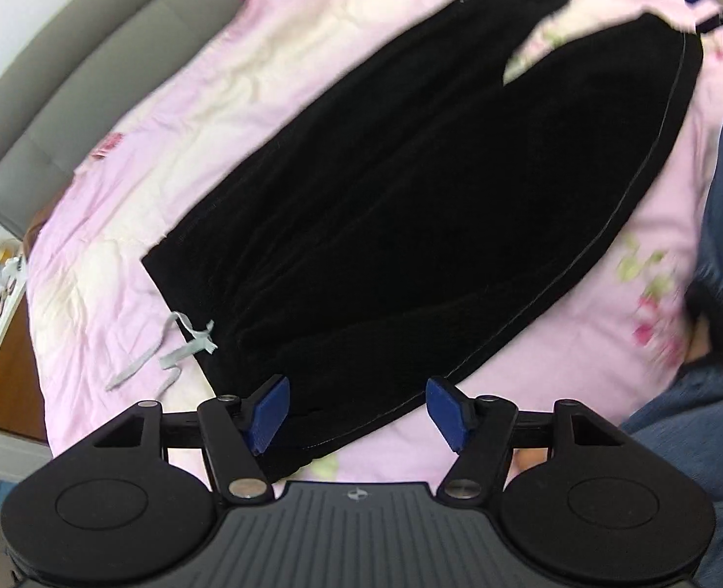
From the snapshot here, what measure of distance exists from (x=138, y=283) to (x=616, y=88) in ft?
2.413

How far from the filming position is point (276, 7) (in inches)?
24.66

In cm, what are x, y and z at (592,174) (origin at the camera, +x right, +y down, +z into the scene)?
(23.6, -12.2, 30.2)

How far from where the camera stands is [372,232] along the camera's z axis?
318 millimetres

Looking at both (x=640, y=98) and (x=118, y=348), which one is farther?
(x=118, y=348)

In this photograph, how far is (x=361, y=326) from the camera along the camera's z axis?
289 mm

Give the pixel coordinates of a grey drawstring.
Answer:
(185, 353)

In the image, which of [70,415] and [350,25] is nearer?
[70,415]

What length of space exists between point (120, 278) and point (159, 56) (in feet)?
2.762

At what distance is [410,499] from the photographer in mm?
58

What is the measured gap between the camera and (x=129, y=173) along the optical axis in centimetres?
65.6

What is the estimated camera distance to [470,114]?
366 mm

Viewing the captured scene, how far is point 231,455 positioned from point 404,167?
33.6cm

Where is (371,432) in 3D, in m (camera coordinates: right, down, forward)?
(0.008, 0.114, 0.285)

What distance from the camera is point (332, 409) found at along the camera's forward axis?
10.81 inches

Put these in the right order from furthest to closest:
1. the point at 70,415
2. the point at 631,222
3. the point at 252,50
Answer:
the point at 252,50
the point at 70,415
the point at 631,222

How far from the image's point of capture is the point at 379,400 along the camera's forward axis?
28.9 cm

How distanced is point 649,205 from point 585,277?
120 mm
